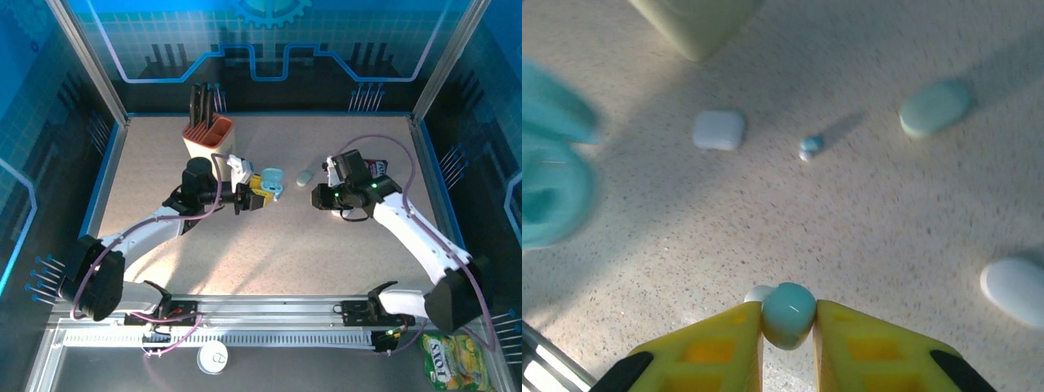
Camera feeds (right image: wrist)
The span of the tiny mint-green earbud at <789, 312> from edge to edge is 14 mm.
